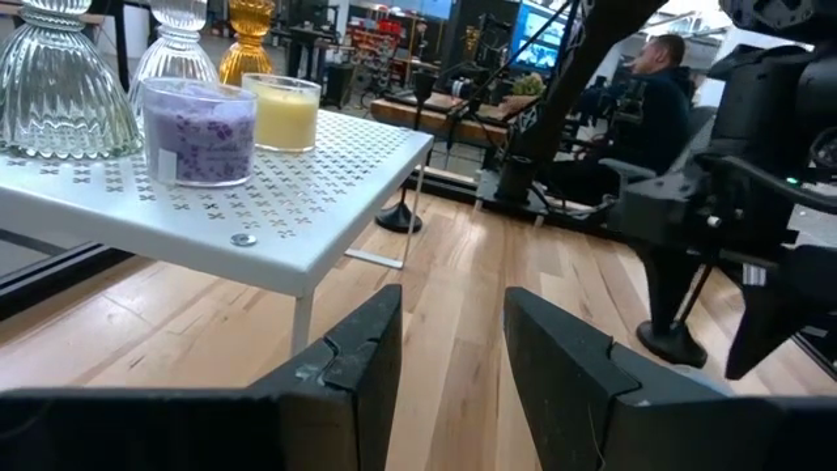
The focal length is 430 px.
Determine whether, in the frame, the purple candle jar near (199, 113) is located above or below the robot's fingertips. Above
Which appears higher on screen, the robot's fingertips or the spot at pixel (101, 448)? The robot's fingertips
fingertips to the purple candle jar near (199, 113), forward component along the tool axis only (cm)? 11.6 cm
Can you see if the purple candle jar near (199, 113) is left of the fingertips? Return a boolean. True
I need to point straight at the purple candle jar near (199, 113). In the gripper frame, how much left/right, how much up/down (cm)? 11.9 cm to the left; 4.3 cm up
